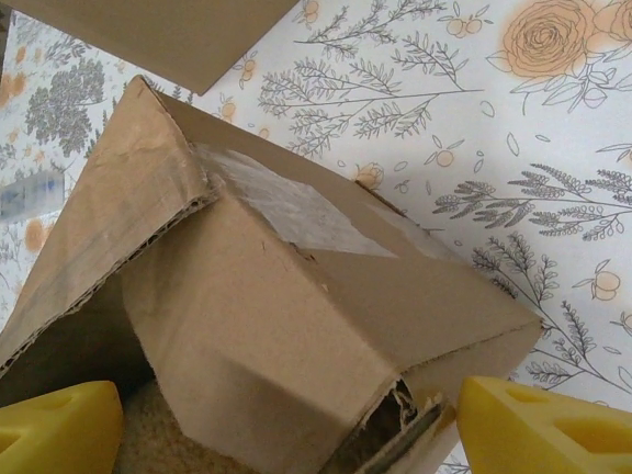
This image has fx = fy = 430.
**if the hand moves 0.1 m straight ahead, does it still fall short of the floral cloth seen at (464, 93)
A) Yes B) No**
A) Yes

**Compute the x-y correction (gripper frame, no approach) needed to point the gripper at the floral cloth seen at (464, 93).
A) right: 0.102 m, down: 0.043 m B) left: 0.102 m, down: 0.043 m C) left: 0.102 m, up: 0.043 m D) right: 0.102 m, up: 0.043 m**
D) right: 0.102 m, up: 0.043 m

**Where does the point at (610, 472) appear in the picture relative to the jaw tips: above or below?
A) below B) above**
A) below

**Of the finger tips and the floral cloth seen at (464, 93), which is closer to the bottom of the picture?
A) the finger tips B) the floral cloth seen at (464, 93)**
A) the finger tips

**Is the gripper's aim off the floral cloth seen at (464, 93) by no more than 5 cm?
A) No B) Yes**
A) No

